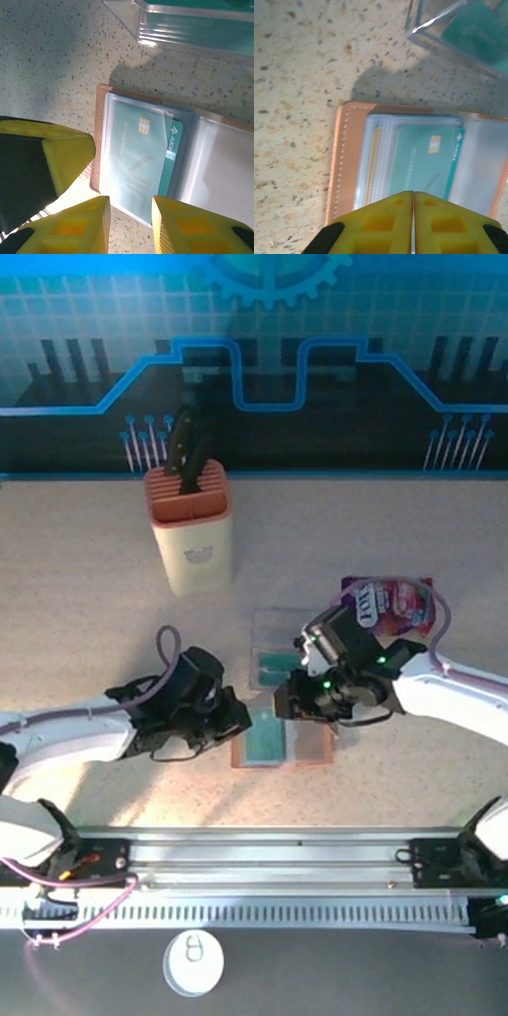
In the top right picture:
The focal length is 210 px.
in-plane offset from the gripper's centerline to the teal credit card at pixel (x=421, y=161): right: 0.5 centimetres, up: 0.2 centimetres
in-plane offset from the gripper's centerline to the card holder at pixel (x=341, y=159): left: 3.4 centimetres, up: 1.5 centimetres
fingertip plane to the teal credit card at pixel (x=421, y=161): 2.7 centimetres
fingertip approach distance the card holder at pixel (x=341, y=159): 1.2 centimetres
